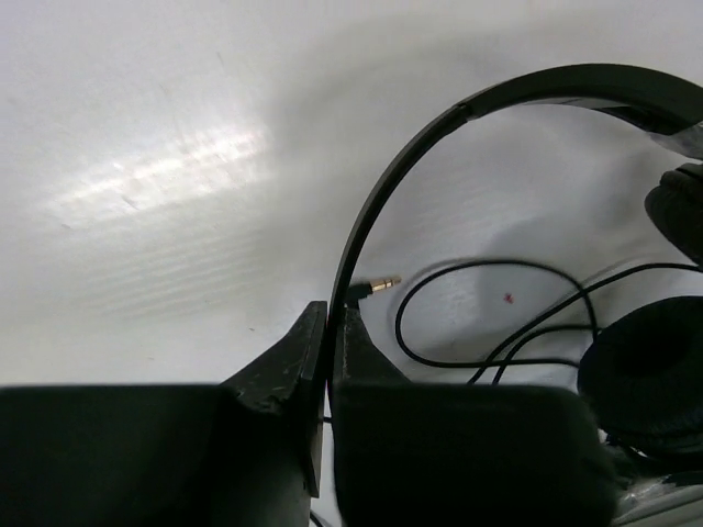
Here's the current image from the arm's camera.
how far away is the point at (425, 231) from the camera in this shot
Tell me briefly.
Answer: Roughly 19.3 cm from the viewpoint.
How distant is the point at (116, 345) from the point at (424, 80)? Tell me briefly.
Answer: That's roughly 17.5 cm.
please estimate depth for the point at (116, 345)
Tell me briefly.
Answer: Its depth is about 19.1 cm.
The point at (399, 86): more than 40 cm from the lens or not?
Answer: No
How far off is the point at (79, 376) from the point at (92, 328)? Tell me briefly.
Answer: About 2.5 cm apart.
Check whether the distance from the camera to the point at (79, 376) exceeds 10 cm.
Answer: Yes
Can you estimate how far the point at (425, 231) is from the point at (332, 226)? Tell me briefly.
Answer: It's about 4.2 cm.
